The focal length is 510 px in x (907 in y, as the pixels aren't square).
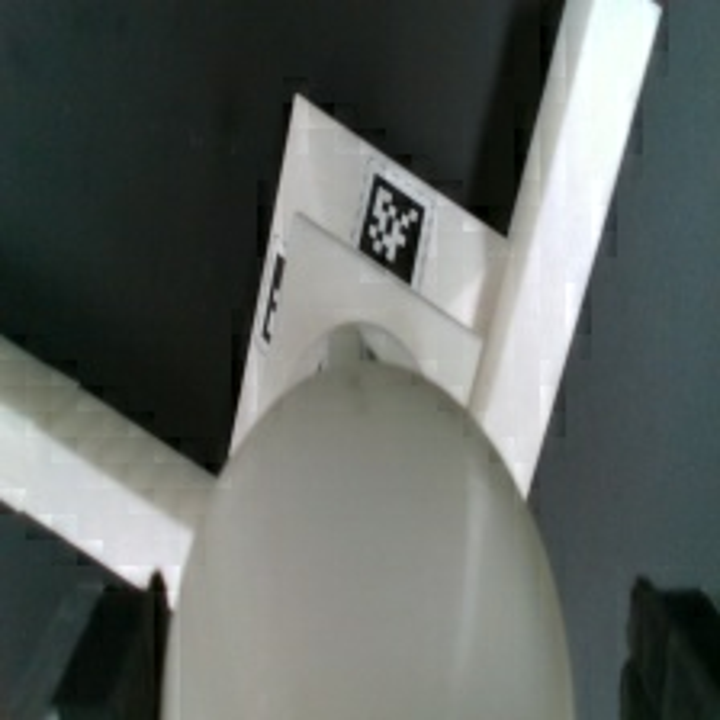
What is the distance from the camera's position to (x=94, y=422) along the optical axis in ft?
0.645

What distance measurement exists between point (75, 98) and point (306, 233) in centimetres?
11.7

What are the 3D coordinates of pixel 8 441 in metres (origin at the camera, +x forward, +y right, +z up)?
(0.183, -0.129, -0.018)

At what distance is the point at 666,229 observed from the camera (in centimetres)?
19.5

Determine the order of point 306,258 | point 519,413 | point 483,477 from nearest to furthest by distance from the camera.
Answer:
point 483,477 → point 306,258 → point 519,413

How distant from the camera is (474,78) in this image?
0.190 meters

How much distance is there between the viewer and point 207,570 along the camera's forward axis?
0.077m

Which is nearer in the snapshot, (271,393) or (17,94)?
(271,393)

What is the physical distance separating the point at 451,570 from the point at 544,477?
15.2cm

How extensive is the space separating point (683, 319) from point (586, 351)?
0.037 meters

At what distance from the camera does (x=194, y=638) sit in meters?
0.076

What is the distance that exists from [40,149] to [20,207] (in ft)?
0.053

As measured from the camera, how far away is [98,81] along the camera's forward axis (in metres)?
0.195

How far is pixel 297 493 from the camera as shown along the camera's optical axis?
7.4 centimetres

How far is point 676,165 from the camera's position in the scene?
0.192m

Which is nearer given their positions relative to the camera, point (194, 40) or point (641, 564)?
point (194, 40)

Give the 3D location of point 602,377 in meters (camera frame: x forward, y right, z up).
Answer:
(0.204, 0.095, -0.005)

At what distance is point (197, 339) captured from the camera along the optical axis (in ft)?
0.679

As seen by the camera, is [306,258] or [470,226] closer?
[306,258]

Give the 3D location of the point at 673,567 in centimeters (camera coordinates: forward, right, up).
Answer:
(21.4, 12.9, -5.0)

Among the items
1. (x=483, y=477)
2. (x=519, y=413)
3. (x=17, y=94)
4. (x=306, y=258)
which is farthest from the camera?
(x=17, y=94)

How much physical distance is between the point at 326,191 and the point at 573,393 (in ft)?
0.357

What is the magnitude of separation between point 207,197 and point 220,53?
1.22 inches
